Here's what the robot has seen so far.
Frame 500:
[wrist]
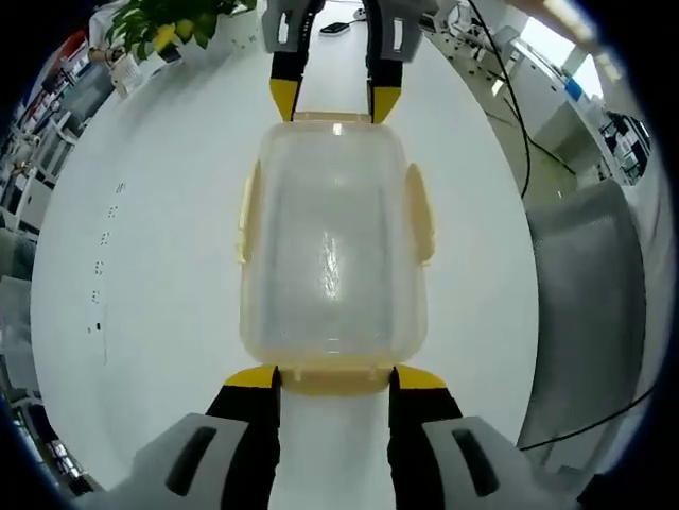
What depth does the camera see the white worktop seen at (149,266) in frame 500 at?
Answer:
19.1 centimeters
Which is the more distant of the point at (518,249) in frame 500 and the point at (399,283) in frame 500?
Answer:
the point at (518,249) in frame 500
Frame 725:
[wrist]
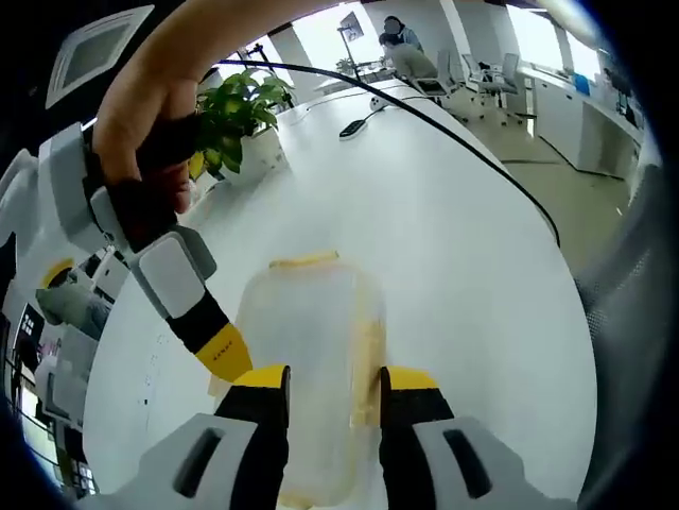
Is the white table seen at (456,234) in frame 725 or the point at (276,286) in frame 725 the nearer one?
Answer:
the white table seen at (456,234) in frame 725
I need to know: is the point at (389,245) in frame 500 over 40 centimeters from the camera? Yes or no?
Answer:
no
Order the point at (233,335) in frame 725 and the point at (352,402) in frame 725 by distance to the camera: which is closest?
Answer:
the point at (233,335) in frame 725
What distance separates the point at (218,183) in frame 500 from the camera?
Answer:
21.6 centimeters
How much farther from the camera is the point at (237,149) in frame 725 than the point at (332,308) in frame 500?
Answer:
26.9 centimeters
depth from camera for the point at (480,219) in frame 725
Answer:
23.1 centimeters
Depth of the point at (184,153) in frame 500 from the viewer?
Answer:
22.7 centimeters
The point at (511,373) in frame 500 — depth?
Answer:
17.6 centimeters
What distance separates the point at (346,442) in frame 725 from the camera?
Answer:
14.2 centimeters
